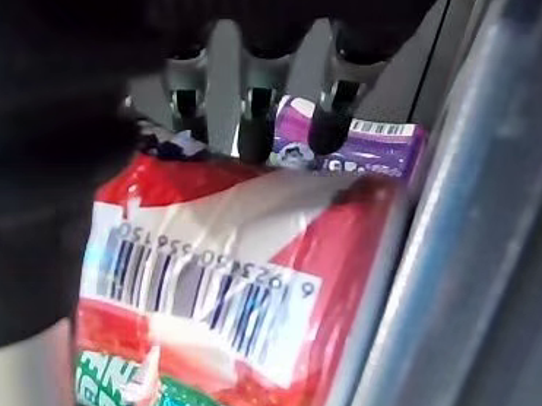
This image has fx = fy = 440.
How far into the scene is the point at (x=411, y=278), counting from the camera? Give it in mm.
86 millimeters
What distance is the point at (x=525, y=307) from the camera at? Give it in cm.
7.9 centimeters
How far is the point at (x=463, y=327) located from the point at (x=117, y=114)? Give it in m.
0.066 meters
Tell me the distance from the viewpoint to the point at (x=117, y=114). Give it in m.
0.059 meters
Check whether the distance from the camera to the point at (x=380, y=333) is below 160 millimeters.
yes
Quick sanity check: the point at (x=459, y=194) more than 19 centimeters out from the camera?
no
